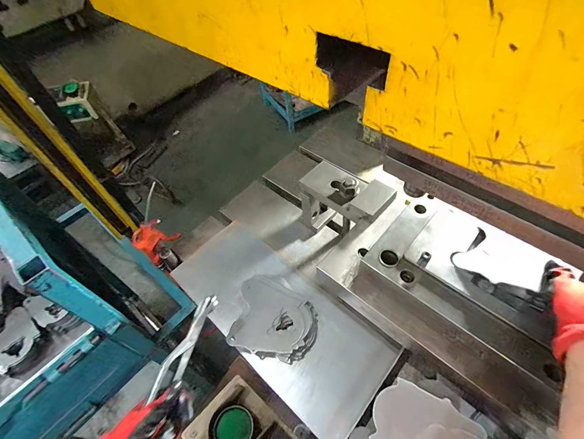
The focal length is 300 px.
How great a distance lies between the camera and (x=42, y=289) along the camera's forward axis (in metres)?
0.47

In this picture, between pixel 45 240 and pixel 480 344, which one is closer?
pixel 480 344

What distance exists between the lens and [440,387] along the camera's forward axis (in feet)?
1.57

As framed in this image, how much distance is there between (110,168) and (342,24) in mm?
868

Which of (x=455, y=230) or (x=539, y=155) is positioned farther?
(x=455, y=230)

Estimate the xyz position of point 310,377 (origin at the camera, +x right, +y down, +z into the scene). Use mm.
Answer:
(33, 287, 549)

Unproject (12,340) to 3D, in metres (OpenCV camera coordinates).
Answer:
(-0.712, 0.307, 0.769)

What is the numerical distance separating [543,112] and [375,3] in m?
0.07

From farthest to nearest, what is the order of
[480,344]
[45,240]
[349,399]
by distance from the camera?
[45,240] > [349,399] > [480,344]

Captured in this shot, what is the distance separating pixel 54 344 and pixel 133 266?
1.05 metres

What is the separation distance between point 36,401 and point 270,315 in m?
0.48

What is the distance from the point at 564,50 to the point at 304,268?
0.60 metres

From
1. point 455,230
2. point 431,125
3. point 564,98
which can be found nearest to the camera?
point 564,98

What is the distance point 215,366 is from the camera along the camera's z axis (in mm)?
1203

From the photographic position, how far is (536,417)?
0.36 m

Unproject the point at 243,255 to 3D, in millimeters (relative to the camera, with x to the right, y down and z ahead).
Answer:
(-116, 85, 716)

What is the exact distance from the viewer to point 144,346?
750 millimetres

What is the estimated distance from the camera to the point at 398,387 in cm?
45.3

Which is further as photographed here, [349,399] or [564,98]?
[349,399]

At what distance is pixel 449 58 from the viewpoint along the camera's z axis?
11.4 centimetres

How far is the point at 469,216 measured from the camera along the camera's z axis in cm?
48.0

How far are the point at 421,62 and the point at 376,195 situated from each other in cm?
45.3

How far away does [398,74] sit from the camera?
0.13 meters
